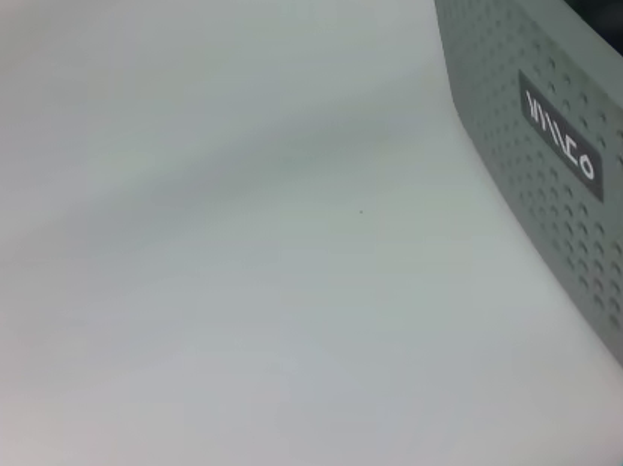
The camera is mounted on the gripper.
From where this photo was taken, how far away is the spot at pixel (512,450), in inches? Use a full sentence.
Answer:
The spot at pixel (512,450) is at a depth of 13.9 in.
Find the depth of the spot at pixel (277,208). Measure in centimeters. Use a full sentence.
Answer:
The estimated depth of the spot at pixel (277,208) from the camera is 46.7 cm.
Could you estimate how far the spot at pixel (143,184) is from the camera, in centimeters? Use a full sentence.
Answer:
The spot at pixel (143,184) is at a depth of 50.5 cm.
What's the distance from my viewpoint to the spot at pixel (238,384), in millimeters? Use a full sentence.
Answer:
Along the camera's viewing axis, the spot at pixel (238,384) is 403 mm out.
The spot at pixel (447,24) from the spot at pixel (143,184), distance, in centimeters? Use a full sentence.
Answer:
Going straight from the spot at pixel (447,24) to the spot at pixel (143,184) covers 19.4 cm.
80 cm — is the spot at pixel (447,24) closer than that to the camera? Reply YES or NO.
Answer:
YES.
